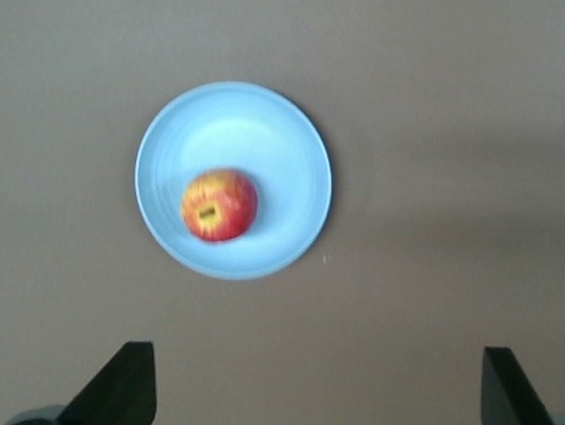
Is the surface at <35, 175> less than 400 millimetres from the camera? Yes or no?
no
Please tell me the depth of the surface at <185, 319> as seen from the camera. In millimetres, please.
around 639 millimetres
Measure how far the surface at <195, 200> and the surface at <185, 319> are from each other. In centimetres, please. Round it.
around 16 centimetres
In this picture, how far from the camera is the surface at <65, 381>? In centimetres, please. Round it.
around 67 centimetres
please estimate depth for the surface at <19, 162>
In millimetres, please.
around 622 millimetres
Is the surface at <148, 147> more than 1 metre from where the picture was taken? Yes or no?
no
